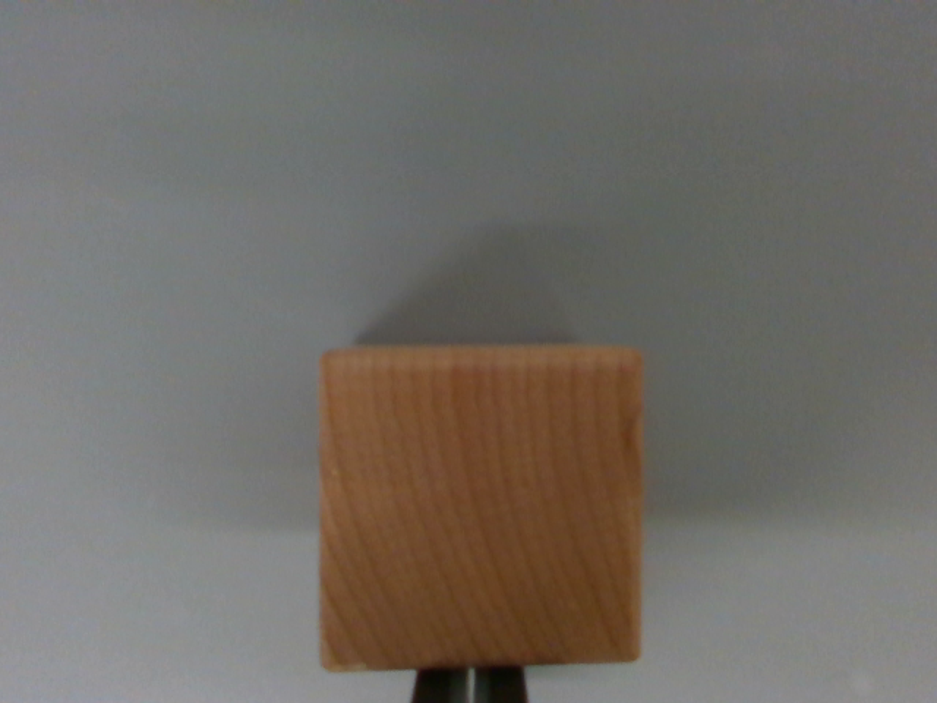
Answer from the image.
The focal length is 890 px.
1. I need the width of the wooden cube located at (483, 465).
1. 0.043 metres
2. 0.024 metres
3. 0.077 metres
1
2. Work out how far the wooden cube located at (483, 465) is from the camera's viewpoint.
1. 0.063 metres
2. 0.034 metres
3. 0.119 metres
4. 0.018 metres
3
